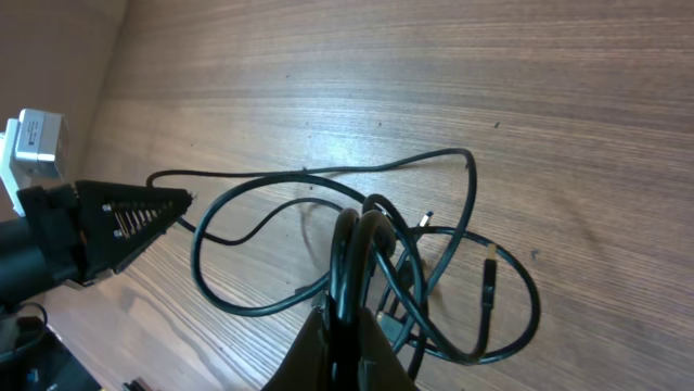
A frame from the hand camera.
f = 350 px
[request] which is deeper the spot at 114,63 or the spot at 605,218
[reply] The spot at 114,63
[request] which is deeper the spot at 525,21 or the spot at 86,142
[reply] The spot at 86,142
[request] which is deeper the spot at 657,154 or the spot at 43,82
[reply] The spot at 43,82
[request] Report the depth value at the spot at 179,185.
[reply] About 58.6 cm
